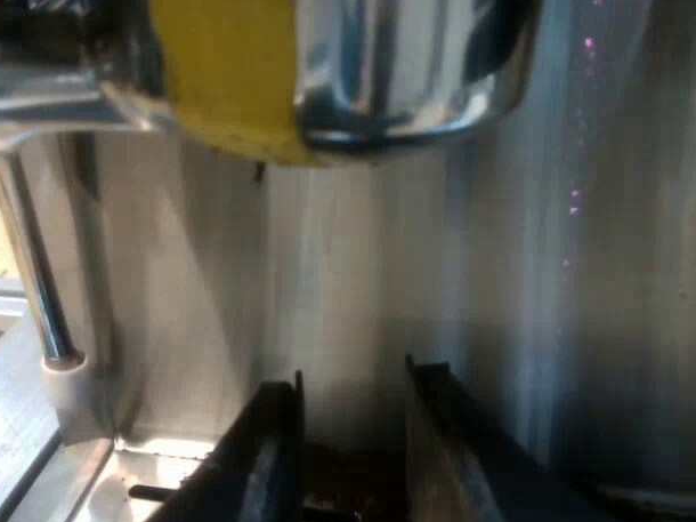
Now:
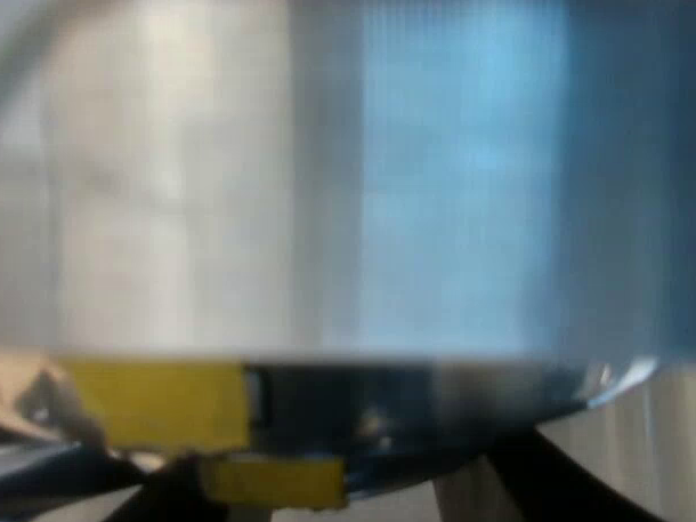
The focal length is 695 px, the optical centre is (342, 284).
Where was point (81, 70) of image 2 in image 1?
out of view
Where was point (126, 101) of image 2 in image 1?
out of view
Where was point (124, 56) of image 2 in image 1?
out of view
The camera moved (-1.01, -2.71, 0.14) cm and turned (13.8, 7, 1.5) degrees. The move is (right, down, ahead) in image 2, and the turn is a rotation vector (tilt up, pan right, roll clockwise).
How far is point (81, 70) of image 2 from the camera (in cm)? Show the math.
In image 1: out of view, so can't triangulate
Depth ≈ 18.7 cm
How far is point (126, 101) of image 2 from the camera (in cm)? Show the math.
In image 1: out of view, so can't triangulate
Depth ≈ 18.5 cm
